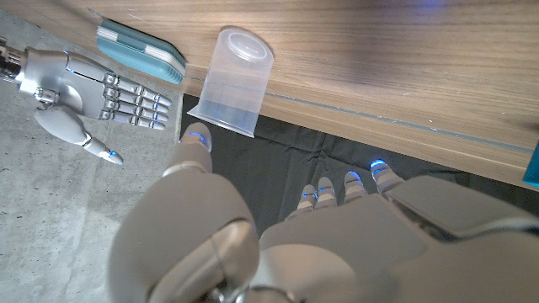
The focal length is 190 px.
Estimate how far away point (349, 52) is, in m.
0.170
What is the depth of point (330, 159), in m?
0.664
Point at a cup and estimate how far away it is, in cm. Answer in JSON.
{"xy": [231, 80], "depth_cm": 20.3}
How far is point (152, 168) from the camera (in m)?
0.923
